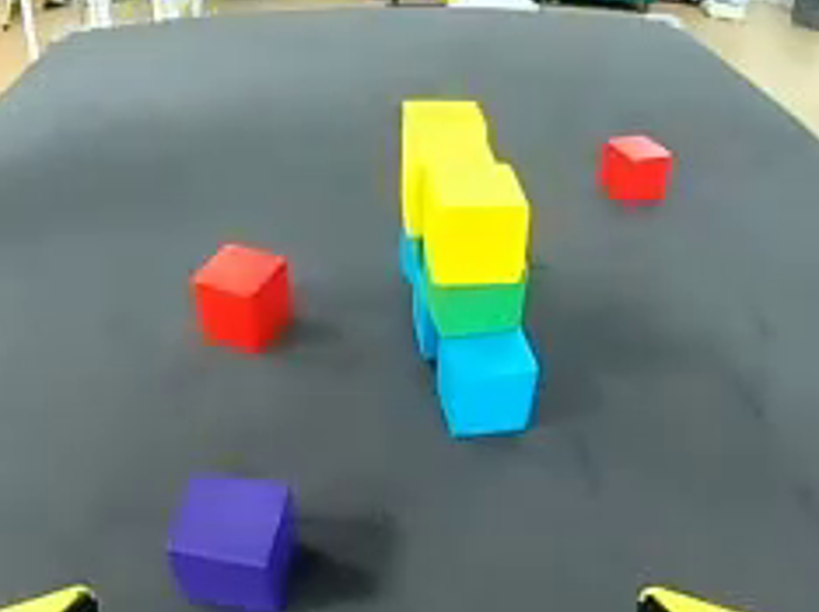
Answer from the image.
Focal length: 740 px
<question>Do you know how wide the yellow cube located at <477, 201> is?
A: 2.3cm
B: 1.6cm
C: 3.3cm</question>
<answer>C</answer>
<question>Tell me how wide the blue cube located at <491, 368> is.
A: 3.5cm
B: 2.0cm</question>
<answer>A</answer>
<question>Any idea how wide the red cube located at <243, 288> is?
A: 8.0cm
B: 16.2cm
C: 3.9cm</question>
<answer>C</answer>
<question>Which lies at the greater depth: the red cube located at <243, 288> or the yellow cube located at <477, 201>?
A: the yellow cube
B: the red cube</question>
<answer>B</answer>
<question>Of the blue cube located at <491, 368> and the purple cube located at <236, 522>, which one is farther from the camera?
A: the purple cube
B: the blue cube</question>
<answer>B</answer>
